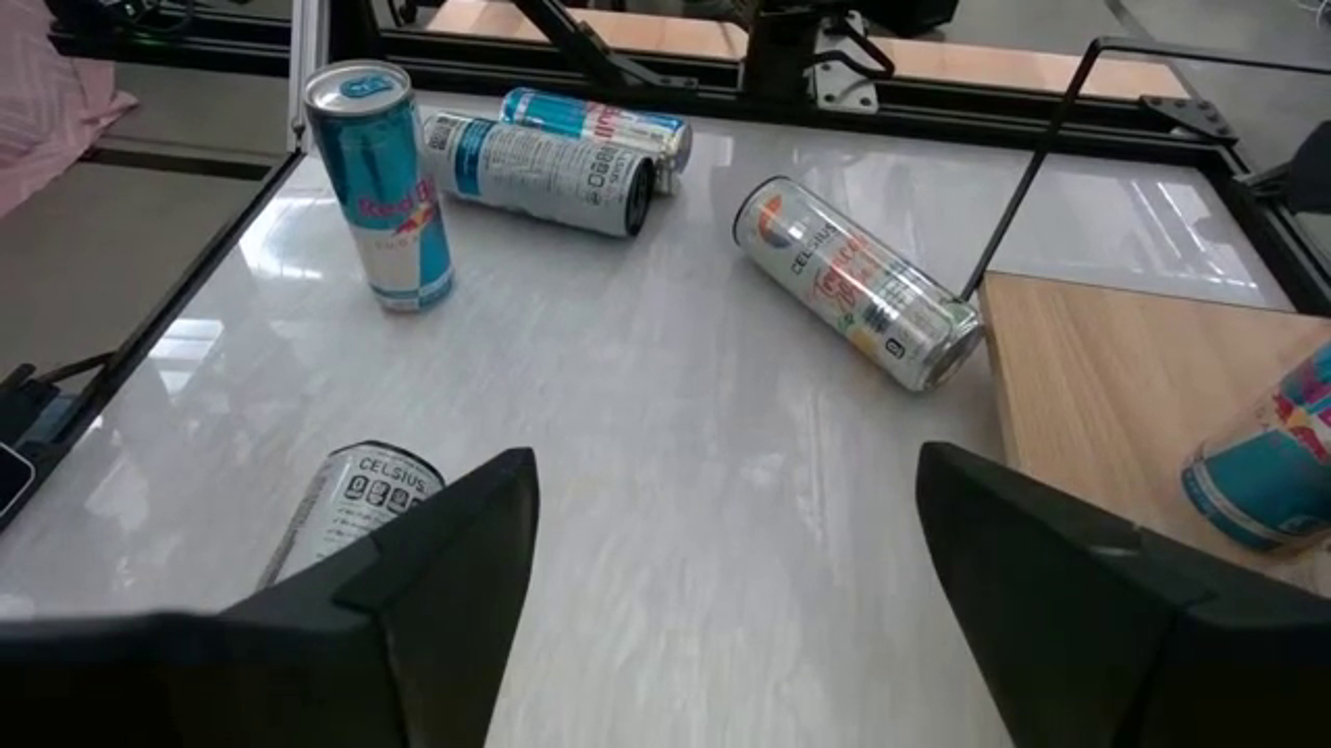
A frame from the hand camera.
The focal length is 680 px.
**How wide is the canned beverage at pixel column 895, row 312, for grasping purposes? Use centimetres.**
Something like 5.3 cm.

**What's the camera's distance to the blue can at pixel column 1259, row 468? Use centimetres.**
Somewhere near 26.7 cm.

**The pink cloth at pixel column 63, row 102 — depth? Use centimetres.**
185.2 cm, roughly.

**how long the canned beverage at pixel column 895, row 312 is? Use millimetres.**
I'd guess 160 mm.

